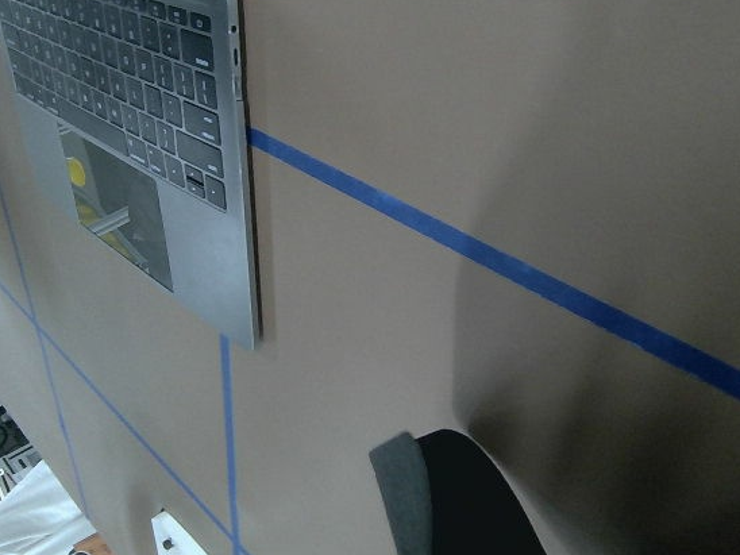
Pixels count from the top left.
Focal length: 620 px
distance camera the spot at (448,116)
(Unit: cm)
It's about 22.5 centimetres away.
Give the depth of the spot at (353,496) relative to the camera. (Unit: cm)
Close to 37.8 centimetres.
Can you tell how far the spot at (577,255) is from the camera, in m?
Roughly 0.210 metres from the viewpoint.
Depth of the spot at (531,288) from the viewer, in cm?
I'd say 22.8 centimetres.
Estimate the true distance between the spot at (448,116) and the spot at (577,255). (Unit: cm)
I'd say 6.7 centimetres.
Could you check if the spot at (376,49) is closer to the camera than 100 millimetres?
Nope
